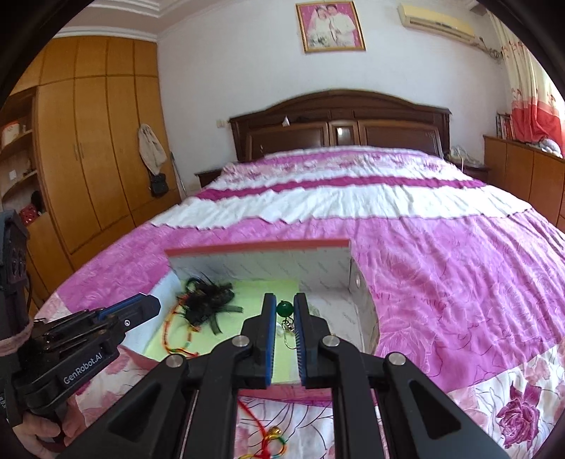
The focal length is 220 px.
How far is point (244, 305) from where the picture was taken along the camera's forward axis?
11.34 inches

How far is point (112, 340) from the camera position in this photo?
0.323 feet

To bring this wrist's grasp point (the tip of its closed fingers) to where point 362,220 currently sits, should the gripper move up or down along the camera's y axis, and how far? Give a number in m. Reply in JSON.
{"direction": "up", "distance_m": 0.093}

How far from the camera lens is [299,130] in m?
1.65

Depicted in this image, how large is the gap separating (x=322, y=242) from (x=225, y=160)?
2090 millimetres

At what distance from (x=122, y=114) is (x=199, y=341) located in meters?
2.29

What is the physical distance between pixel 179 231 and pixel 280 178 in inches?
23.98

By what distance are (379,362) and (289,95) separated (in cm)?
205.0

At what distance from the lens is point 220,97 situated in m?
1.71

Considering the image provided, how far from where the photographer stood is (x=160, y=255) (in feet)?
1.53

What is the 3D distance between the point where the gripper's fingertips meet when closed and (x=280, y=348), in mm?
119

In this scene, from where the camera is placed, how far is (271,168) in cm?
131.6

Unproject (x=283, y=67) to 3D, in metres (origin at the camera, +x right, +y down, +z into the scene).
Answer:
(0.002, -1.588, 1.449)

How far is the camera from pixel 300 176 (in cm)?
101.0

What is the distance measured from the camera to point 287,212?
0.56 metres

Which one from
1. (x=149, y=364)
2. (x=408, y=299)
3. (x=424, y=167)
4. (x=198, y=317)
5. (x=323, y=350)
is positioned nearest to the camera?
(x=323, y=350)

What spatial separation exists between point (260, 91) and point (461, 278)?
6.753 ft

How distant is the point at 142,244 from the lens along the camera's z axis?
52.5 centimetres

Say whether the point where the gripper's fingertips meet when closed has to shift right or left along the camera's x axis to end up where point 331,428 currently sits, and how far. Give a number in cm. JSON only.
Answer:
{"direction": "right", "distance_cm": 4.0}

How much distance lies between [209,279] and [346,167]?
983 millimetres

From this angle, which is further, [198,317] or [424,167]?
[424,167]

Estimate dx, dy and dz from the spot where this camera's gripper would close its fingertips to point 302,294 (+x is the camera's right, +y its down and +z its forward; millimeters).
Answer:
(9, -10, -15)

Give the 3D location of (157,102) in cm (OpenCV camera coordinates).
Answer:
(-141.2, -160.8, 173.9)

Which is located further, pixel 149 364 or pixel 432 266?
pixel 432 266

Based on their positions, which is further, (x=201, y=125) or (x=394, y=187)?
(x=201, y=125)

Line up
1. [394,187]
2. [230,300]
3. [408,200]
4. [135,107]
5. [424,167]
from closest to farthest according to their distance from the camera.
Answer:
[230,300] → [408,200] → [394,187] → [424,167] → [135,107]

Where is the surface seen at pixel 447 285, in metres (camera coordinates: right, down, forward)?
(0.229, 0.055, 0.235)
